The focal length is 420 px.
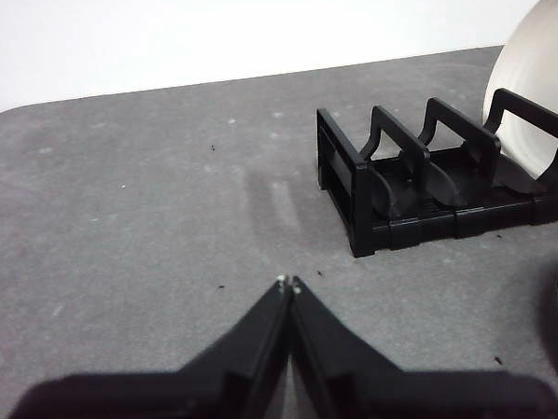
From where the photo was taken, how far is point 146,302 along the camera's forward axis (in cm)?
30.0

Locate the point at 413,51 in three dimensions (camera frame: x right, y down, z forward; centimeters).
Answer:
(24.7, -28.9, 77.1)

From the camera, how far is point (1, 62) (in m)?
0.686

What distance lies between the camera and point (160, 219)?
1.272 ft

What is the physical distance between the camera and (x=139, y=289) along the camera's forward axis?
0.312 metres

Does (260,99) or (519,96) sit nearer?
(519,96)

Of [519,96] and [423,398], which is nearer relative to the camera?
[423,398]

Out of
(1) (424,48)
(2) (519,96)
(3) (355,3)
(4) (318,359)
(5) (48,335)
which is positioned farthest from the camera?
(1) (424,48)

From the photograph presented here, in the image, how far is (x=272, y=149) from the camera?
0.493 meters

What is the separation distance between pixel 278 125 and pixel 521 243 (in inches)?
12.91

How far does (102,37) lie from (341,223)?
0.550 metres

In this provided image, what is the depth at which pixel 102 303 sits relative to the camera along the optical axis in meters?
0.303

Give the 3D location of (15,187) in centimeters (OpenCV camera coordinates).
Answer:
(-28.6, -2.4, 46.9)

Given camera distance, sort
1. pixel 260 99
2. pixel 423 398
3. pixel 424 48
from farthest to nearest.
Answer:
pixel 424 48, pixel 260 99, pixel 423 398

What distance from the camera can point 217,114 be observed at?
60.6cm

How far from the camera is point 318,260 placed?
322mm

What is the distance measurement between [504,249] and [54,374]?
1.034ft

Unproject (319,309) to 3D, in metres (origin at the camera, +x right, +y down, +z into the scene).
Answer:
(0.010, 0.025, 0.106)

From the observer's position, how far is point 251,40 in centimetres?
72.0

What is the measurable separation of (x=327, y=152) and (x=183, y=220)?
0.143m

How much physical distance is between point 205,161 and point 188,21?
335mm

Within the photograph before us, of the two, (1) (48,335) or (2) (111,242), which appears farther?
(2) (111,242)

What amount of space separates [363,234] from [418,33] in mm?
584
